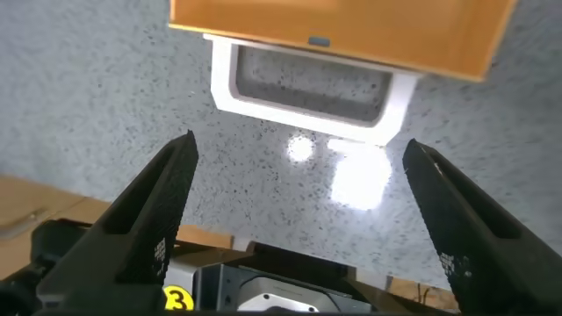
- the handle at (303,88) distance from lens: 24.3 centimeters
- the point at (49,250) camera distance: 40.5 centimeters
- less depth (the point at (509,273) vs the point at (530,207)): The point at (509,273)
